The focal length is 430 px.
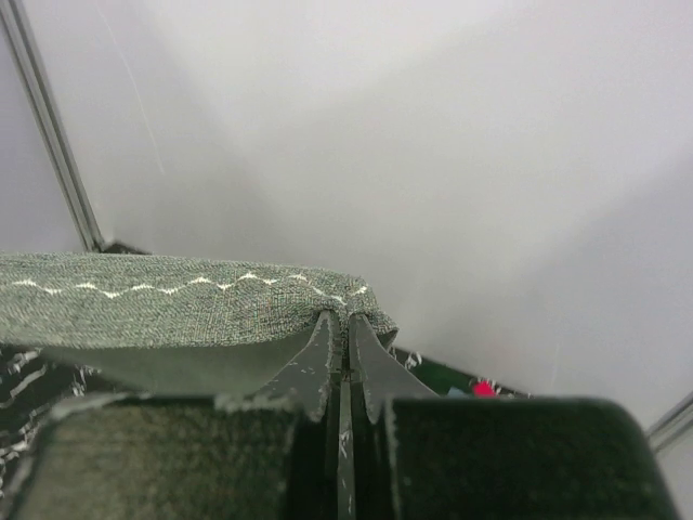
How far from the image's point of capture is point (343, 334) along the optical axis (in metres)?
0.12

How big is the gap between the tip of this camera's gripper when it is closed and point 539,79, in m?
0.46

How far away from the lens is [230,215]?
0.79 m

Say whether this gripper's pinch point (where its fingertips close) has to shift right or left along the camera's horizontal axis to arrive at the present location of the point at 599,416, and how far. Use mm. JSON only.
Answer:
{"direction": "right", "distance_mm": 21}

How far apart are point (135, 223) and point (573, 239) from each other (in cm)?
83.6

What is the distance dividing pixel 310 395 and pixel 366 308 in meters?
0.07

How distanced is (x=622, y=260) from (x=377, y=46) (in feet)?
1.41

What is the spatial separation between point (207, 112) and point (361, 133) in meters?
0.26

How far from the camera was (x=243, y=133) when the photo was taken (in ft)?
2.19

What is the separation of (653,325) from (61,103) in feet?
3.46

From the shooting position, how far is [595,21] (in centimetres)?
43.2

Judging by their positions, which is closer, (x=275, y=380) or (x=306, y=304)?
(x=275, y=380)

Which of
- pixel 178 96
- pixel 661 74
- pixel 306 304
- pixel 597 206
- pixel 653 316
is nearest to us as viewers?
pixel 306 304

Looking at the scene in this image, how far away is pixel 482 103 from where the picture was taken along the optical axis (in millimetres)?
516

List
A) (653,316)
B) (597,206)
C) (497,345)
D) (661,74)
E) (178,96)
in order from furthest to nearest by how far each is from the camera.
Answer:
(497,345), (178,96), (653,316), (597,206), (661,74)

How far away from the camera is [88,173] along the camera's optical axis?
0.86 m

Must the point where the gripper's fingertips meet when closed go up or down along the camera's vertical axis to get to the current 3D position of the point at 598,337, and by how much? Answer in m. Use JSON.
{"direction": "down", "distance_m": 0.094}

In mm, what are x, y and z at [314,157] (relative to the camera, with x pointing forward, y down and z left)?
(646, -163, 55)

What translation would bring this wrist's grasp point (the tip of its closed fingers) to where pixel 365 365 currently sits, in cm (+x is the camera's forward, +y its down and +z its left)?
(-5.5, 0.3, -0.5)

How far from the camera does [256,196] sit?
28.94 inches

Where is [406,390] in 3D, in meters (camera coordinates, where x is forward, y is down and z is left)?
(0.080, 0.024, -0.011)

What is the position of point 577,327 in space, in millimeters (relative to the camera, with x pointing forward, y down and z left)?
(660, 99, -356)

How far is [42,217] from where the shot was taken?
848mm

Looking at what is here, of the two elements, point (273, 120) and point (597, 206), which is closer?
point (597, 206)

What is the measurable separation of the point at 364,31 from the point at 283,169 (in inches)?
9.63

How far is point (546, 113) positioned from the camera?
49.7 cm

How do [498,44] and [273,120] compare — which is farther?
[273,120]
